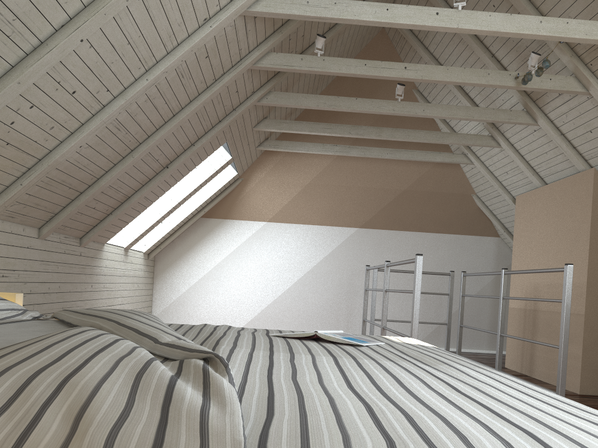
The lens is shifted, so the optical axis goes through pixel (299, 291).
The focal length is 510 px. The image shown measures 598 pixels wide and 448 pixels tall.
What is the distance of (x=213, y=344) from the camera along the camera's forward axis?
1.18m

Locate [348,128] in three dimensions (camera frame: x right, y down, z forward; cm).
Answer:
(40, -133, 420)

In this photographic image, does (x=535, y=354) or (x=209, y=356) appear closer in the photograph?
(x=209, y=356)

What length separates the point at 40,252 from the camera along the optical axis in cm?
289

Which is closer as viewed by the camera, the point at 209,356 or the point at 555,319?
the point at 209,356

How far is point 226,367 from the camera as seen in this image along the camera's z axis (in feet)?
2.65

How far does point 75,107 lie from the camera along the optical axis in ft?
6.95

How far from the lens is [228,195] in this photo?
541 cm

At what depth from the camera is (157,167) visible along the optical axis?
11.1 ft

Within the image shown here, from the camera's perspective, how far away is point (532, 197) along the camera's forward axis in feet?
14.1

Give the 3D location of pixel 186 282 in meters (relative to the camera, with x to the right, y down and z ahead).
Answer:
(-1.22, -0.09, 5.57)

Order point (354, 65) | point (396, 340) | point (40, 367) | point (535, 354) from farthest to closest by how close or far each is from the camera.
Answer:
point (535, 354) > point (354, 65) > point (396, 340) > point (40, 367)

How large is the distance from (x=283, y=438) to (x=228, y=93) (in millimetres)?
2989

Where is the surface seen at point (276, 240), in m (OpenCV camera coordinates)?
(-0.25, -0.55, 5.61)

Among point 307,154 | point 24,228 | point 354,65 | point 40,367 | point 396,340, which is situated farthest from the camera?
point 307,154

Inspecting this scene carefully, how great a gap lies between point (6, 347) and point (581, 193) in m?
3.77

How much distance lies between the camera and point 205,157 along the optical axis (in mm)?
3916

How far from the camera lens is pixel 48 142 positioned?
7.21 feet

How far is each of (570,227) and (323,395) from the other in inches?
141

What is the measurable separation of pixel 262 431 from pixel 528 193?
4400mm

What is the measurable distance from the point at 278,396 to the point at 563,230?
370cm

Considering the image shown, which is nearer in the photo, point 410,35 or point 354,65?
point 354,65

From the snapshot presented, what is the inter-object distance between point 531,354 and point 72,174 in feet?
11.8
